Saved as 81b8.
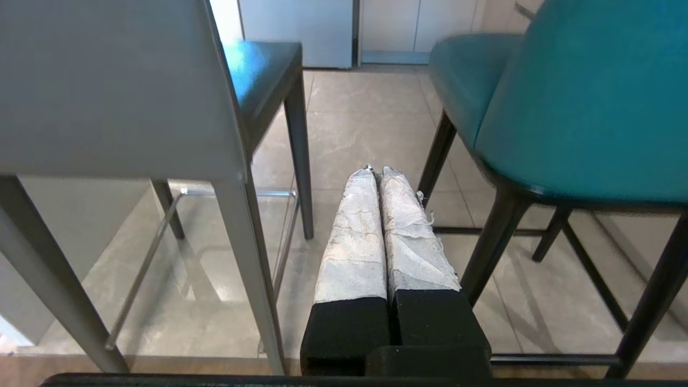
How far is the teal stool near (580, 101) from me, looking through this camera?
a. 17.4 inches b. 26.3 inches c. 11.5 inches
c.
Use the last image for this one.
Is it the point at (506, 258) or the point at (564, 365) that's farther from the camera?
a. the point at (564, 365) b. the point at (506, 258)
b.
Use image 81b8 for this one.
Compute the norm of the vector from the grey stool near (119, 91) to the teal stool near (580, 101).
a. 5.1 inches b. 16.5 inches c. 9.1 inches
b.
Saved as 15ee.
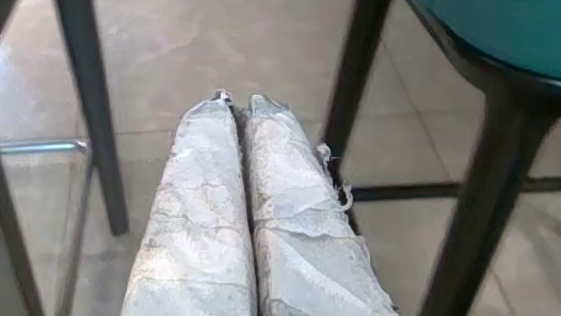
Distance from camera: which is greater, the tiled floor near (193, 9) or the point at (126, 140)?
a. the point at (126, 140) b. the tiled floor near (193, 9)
b.
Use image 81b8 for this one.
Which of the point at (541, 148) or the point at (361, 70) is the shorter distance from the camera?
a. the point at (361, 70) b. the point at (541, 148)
b.
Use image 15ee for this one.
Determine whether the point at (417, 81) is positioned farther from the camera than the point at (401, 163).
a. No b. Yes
b.
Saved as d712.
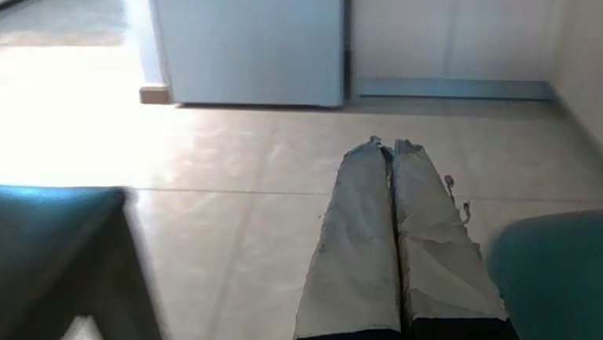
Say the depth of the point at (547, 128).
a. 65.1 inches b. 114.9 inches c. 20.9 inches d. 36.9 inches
a.
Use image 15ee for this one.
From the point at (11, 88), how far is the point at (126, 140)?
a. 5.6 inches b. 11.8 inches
b.
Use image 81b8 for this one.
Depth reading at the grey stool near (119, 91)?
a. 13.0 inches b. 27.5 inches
a.
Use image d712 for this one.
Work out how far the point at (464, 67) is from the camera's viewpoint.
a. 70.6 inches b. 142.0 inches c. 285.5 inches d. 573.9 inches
a.
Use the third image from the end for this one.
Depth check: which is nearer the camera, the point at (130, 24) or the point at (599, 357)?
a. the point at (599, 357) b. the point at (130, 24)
b.
